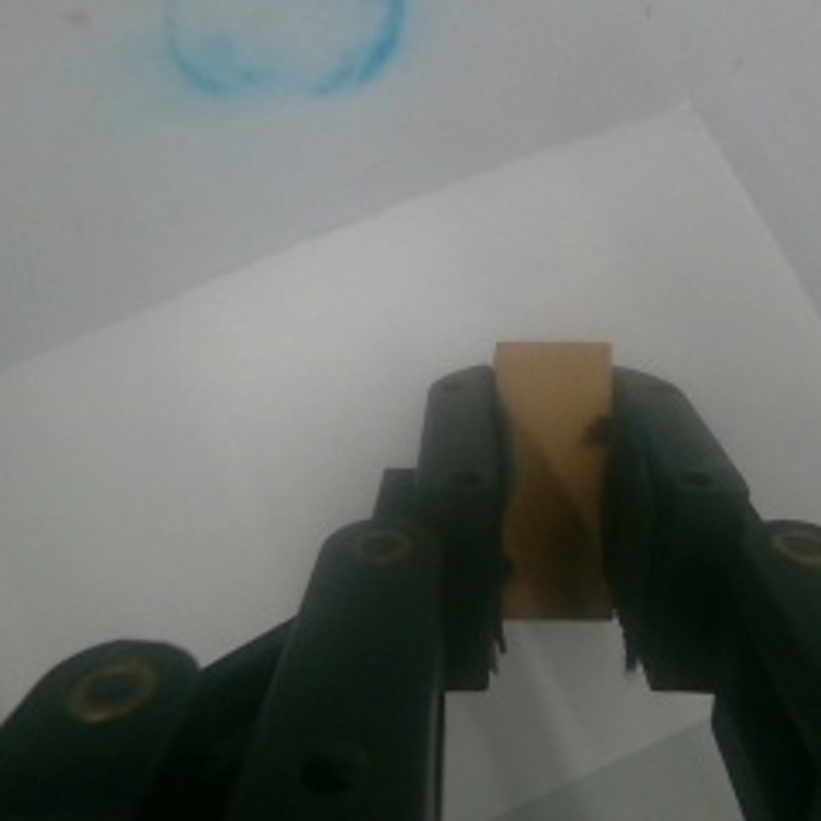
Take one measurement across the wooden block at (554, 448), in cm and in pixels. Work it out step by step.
Real size ≈ 3.7 cm
Opposite edges: (554, 343), (554, 617)
Size in pixels = 617 - 343 = 274 px
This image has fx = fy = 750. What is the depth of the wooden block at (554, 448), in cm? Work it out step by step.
Depth = focal length * real size / size in pixels = 750 * 3.7 / 274 = 10.1 cm
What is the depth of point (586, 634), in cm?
10.8
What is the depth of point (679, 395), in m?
0.10
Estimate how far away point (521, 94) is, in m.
0.14
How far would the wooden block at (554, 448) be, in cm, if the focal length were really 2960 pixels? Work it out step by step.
Depth = focal length * real size / size in pixels = 2960 * 3.7 / 274 = 40.0 cm
